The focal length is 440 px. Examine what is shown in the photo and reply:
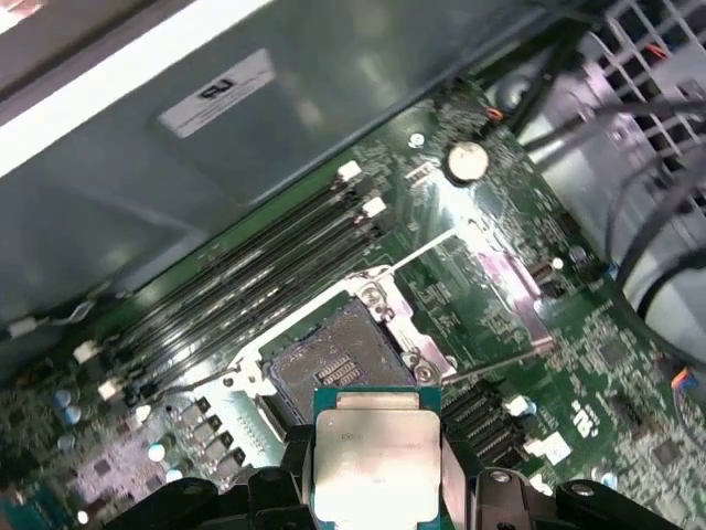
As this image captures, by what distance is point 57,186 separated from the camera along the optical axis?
103 millimetres

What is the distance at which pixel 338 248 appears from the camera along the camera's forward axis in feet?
0.716

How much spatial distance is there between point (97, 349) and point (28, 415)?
0.182 ft

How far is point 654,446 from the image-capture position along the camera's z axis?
0.222m

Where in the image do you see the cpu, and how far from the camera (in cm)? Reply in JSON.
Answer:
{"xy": [375, 455], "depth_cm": 14.9}

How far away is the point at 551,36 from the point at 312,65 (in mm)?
182

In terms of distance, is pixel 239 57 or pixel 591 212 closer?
pixel 239 57

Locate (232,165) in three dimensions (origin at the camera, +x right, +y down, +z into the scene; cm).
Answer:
(-4.2, -3.7, 15.6)

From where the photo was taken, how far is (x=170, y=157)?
0.123 m

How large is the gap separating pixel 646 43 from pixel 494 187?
0.093 metres

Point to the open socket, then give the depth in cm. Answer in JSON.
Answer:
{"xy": [337, 362], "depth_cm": 21.5}

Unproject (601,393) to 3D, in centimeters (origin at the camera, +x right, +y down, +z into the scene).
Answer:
(12.9, 6.4, 22.2)

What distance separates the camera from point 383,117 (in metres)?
0.220

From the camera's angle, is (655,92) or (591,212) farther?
(591,212)

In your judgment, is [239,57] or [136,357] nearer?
[239,57]

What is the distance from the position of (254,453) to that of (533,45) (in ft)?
0.868

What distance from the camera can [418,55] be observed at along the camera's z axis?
0.175 meters

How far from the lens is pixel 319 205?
21.8cm

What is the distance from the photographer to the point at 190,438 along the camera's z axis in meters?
0.214
